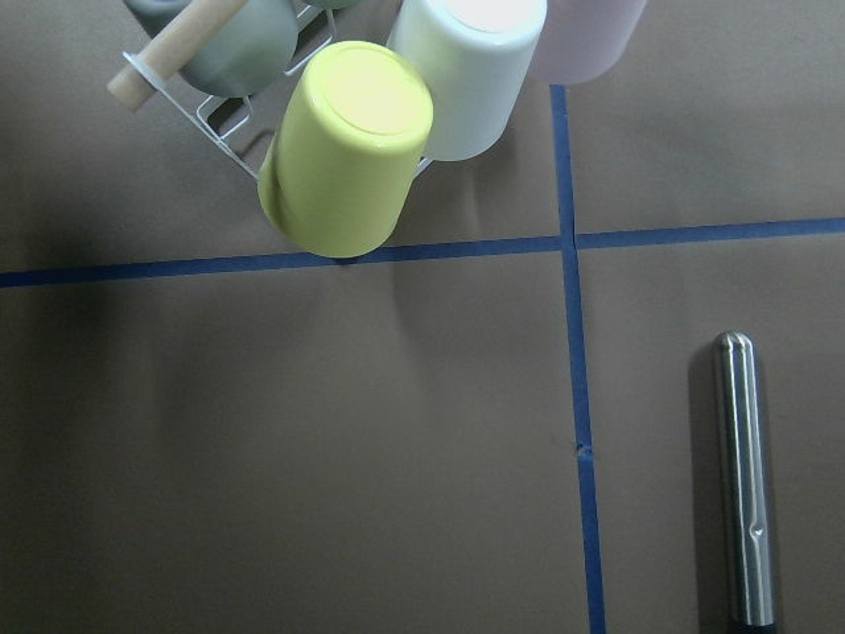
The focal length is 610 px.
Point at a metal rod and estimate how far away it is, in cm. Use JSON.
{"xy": [743, 482], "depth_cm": 37.5}
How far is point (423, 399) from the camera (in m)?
0.396
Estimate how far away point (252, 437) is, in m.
0.399
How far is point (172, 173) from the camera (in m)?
0.411
